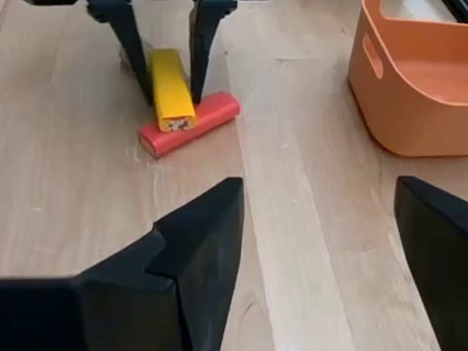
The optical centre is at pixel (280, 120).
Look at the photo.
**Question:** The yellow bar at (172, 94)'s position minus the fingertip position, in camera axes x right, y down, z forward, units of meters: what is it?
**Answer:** (-0.089, -0.037, 0.187)

